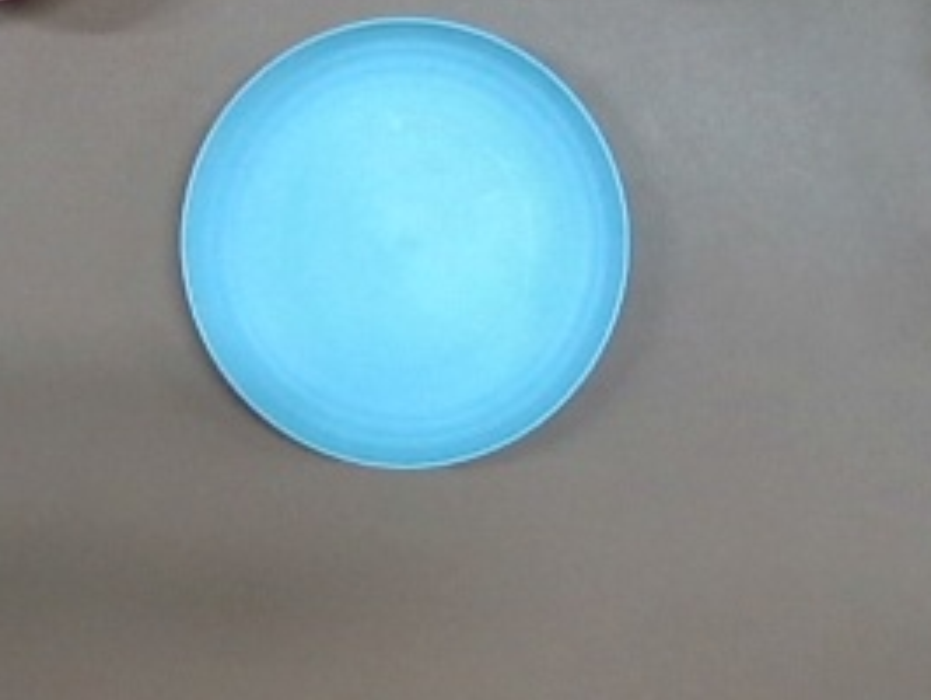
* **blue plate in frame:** yes
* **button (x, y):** can't see any button
